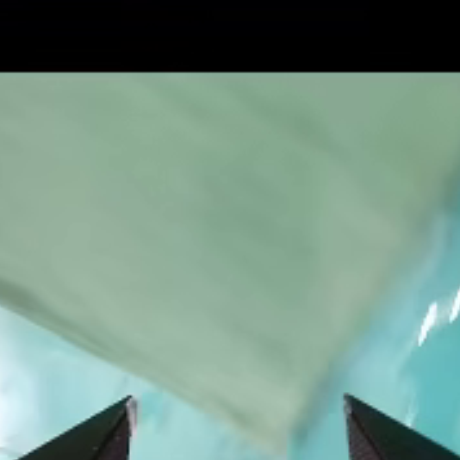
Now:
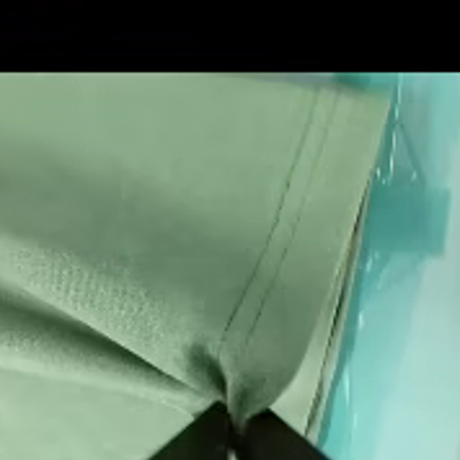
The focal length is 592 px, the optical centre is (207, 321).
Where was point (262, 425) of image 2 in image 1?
on the gripper
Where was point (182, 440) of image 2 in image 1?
on the gripper
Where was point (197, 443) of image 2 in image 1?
on the gripper
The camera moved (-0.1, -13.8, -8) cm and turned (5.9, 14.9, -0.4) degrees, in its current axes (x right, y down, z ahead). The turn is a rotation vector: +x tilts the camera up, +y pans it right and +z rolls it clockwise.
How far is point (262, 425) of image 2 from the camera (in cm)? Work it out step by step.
Same point in image 1: it moves with the camera, so can't triangulate
Depth ≈ 14.3 cm
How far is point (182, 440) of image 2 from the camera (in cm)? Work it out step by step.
Same point in image 1: it moves with the camera, so can't triangulate
Depth ≈ 13.4 cm
